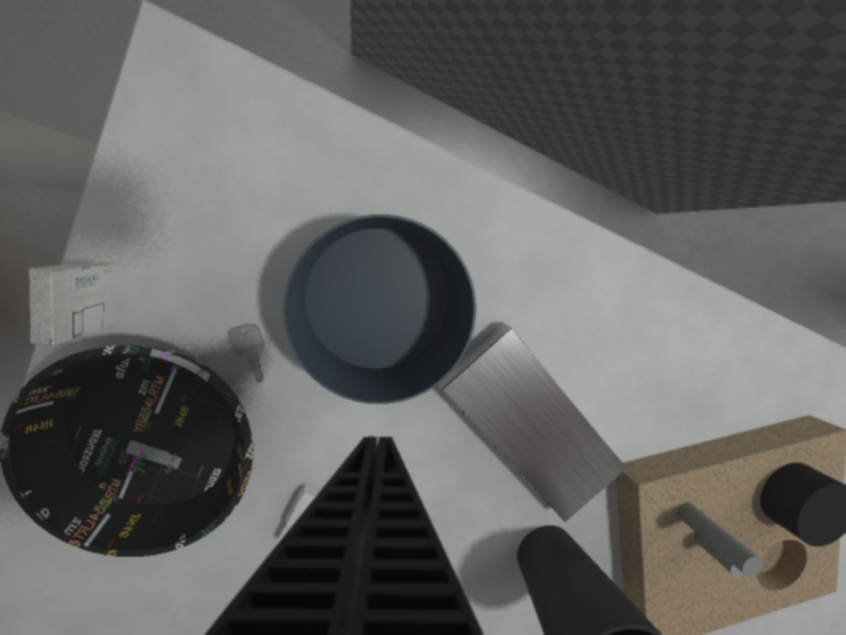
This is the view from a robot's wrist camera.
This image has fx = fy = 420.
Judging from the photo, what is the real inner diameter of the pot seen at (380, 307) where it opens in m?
0.105
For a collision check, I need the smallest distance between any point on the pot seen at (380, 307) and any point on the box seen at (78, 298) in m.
0.104
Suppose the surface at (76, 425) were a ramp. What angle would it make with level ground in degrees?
0
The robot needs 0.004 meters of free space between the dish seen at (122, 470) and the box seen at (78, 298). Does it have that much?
Yep
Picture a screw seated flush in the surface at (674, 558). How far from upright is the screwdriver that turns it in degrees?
0
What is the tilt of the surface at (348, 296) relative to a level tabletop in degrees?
0
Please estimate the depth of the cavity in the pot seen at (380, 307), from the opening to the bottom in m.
0.047
